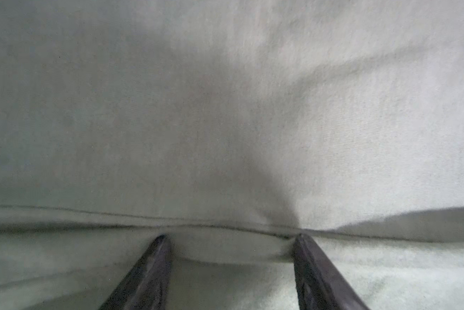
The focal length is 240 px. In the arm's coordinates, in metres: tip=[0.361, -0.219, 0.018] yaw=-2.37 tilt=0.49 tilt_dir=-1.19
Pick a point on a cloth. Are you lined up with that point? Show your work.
Cloth: at (226, 83)
Spot straight below the gripper: (227, 251)
Gap right in the image ≈ 0.000 m
Gap up in the image ≈ 0.066 m
Image right, in the arm's axes = (cos(yaw), sin(yaw)) = (cos(-2.37), sin(-2.37)) = (-0.717, -0.697)
Image up, in the arm's axes = (-sin(yaw), cos(yaw)) = (0.697, -0.717)
Move = gap right · image right + gap up · image up = 0.000 · (-0.717, -0.697) + 0.066 · (0.697, -0.717) = (0.046, -0.047) m
Goal = tip + move = (0.361, -0.219) + (0.046, -0.047) = (0.407, -0.266) m
Length of the move = √(0.046² + (-0.047)²) = 0.066 m
Lined up (within 0.02 m)? 0.066 ≥ 0.02, so no
